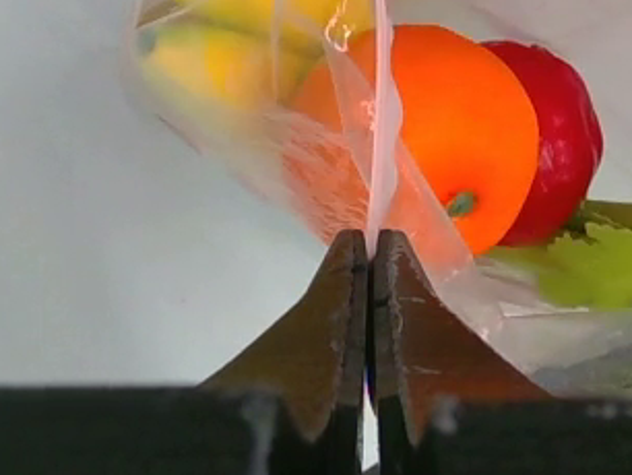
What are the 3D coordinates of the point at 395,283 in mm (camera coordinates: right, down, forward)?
(11, 6, 116)

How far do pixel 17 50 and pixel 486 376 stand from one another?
40.1 cm

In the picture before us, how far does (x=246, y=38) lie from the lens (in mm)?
221

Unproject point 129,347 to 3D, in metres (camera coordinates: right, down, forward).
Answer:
(-0.096, 0.056, 0.434)

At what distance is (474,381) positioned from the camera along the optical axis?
0.273 feet

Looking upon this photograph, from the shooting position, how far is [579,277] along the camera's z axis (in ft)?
0.830

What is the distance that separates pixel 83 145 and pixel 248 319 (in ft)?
0.413

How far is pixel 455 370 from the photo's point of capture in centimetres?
8.6

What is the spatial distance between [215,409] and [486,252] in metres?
0.239

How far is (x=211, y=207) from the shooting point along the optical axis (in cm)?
43.6

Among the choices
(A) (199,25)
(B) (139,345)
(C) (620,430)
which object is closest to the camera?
(C) (620,430)

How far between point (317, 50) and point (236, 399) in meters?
0.194

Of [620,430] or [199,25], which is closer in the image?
[620,430]

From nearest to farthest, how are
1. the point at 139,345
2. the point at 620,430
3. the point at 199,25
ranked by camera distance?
1. the point at 620,430
2. the point at 199,25
3. the point at 139,345

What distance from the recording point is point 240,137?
0.743 feet

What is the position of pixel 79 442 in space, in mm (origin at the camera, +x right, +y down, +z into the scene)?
(-10, 8, 35)

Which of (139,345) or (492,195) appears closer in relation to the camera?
(492,195)

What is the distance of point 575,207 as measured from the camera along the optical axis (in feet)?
0.864

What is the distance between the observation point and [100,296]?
43.2cm

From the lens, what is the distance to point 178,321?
0.436m

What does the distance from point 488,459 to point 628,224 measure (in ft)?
0.796

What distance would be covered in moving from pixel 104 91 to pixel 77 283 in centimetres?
10.1

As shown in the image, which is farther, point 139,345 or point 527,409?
point 139,345
